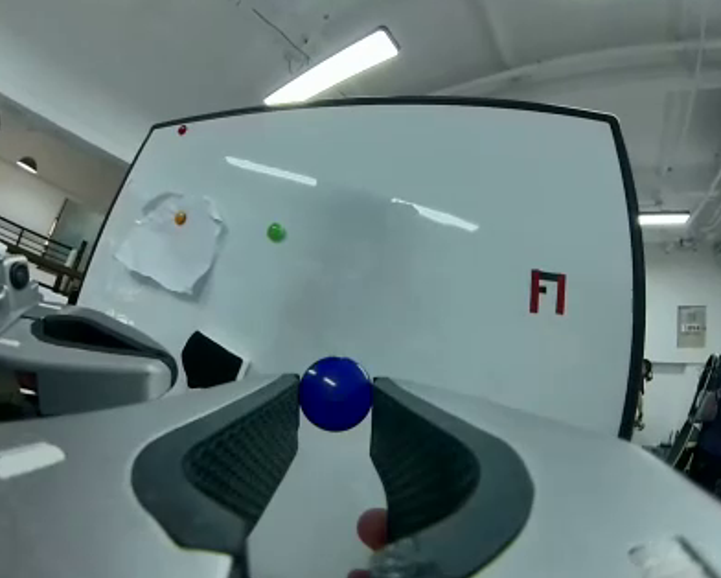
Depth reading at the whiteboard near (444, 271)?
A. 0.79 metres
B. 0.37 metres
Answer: B
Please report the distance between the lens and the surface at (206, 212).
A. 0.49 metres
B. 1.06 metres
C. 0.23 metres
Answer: A
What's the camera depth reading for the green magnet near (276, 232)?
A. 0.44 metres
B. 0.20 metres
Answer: A
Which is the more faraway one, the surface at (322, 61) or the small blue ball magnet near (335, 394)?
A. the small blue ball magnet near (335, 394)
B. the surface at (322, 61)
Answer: B
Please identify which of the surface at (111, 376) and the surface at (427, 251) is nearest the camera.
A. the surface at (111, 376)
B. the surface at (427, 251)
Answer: A
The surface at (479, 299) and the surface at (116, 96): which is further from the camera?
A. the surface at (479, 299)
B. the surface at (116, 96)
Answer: B
